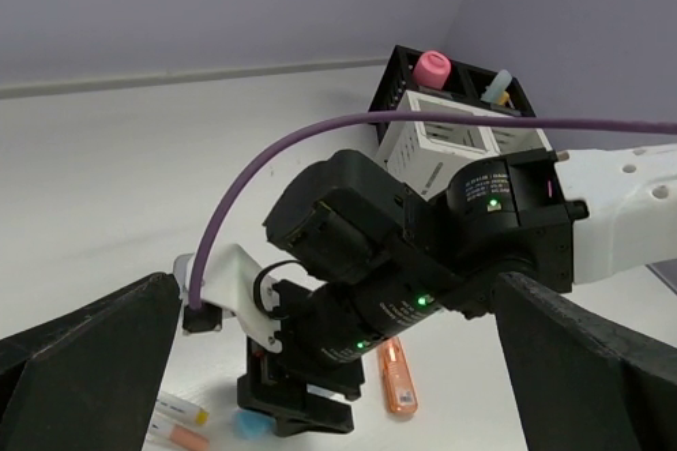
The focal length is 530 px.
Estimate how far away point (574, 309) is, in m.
0.11
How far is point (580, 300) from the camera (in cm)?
68.0
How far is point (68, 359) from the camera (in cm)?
9.6
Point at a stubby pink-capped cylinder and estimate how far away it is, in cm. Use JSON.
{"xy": [431, 70], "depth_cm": 65.3}
